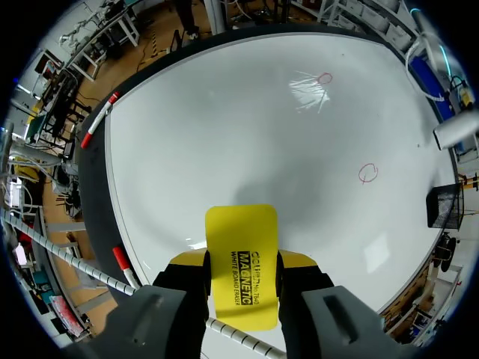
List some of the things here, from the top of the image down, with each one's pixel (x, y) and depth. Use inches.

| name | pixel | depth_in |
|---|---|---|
| clear plastic wrap | [310, 91] | 7.3 |
| white workbench | [331, 132] | 6.9 |
| red whiteboard marker | [119, 254] | 6.7 |

